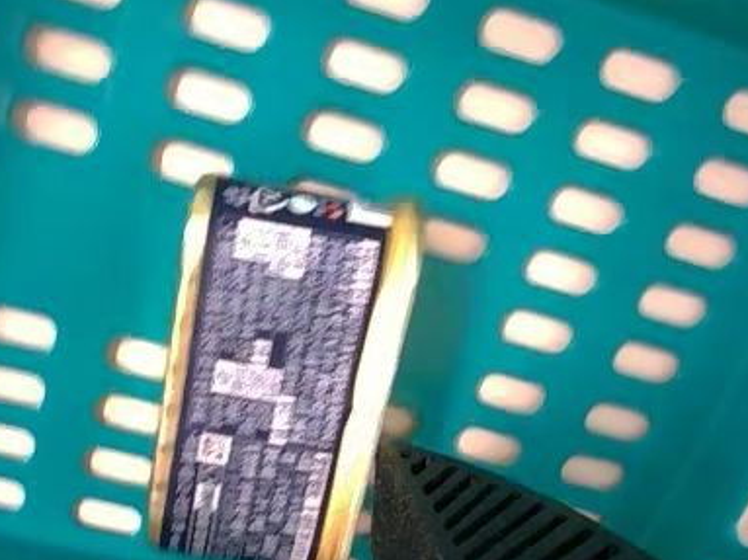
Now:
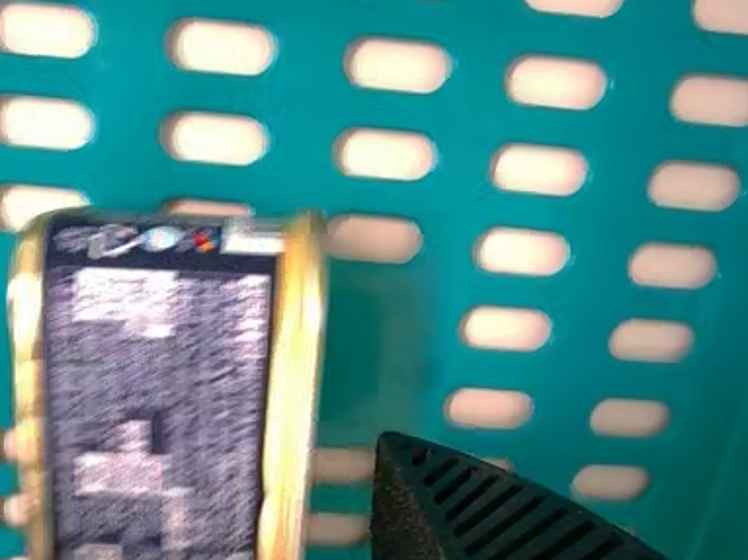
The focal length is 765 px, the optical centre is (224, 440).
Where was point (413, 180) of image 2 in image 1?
[488, 199]
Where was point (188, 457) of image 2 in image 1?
[298, 373]
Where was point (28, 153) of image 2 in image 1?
[195, 118]
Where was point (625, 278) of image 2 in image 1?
[635, 308]
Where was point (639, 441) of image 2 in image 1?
[620, 442]
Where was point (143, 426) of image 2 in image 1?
[268, 344]
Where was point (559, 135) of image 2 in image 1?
[606, 186]
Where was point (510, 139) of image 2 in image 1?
[569, 182]
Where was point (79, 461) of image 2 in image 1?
[214, 366]
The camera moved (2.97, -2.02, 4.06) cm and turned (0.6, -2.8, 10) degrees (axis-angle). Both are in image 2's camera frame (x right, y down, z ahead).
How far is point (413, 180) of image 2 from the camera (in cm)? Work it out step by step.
In image 1: (488, 199)
Lens distortion: small
With the camera's turn undone = (488, 199) rotated by (-0.6, 2.8, -10) degrees = (483, 158)
Parallax in x = 483 - 413 = 70 px
Pixels from centre = 483 - 224 = 259 px
Depth = (focal length * move right - pixels from centre * move ahead) / parallax = (765 * 2.97 - 259 * 4.06) / 70 = (2272.05 - 1051.54) / 70 = 1220.51 / 70 = 17.4 cm
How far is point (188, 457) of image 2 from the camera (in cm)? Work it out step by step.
In image 1: (298, 373)
Lens distortion: small
With the camera's turn undone = (298, 373) rotated by (-0.6, 2.8, -10) degrees = (324, 366)
Parallax in x = 324 - 188 = 136 px
Pixels from centre = 324 - 224 = 100 px
Depth = (focal length * move right - pixels from centre * move ahead) / parallax = (765 * 2.97 - 100 * 4.06) / 136 = (2272.05 - 406) / 136 = 1866.05 / 136 = 13.7 cm
